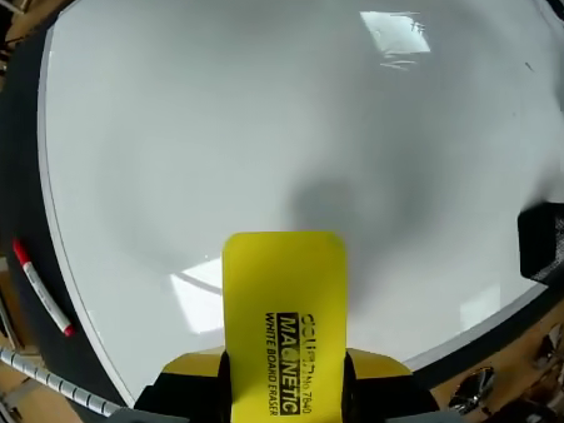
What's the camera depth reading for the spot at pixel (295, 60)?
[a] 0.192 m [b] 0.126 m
[a]
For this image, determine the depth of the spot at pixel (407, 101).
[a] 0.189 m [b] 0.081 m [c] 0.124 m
[a]
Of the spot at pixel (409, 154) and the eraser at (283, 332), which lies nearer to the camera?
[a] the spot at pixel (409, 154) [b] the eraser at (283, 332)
[b]
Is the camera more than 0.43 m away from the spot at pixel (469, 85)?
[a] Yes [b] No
[b]
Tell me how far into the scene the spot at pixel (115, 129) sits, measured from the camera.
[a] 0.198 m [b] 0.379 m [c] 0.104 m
[a]
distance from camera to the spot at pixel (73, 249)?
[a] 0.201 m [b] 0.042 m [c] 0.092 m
[a]
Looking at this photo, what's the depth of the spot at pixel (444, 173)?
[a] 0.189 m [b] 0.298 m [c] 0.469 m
[a]
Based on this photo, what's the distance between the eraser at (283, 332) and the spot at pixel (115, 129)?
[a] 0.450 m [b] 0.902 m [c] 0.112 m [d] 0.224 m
[d]
